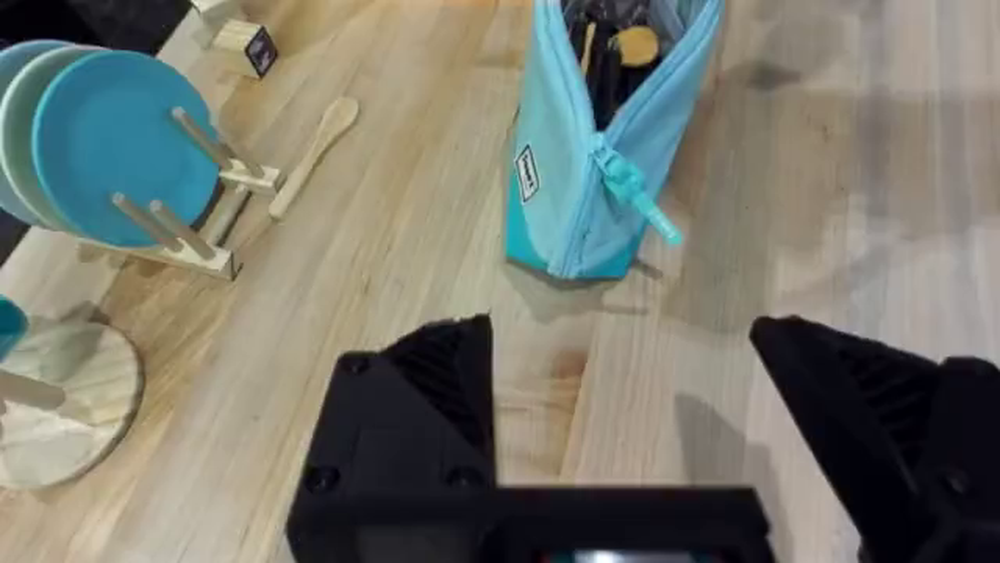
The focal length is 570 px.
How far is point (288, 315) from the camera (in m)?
0.36
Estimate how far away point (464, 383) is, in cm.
15.6
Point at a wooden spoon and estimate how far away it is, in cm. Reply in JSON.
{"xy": [338, 119], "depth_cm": 42.7}
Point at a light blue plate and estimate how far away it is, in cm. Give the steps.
Position in the image: (113, 147)
Edges: (111, 52), (136, 246)
Span in the image = sqrt((136 - 111)^2 + (246 - 52)^2) = 196 px
True span: about 11.1 cm
Distance from the camera = focal length * true span / span in the image = 570 * 11.1 / 196 = 32.3 cm
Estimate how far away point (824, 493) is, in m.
0.29
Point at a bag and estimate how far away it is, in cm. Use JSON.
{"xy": [588, 177], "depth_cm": 28.7}
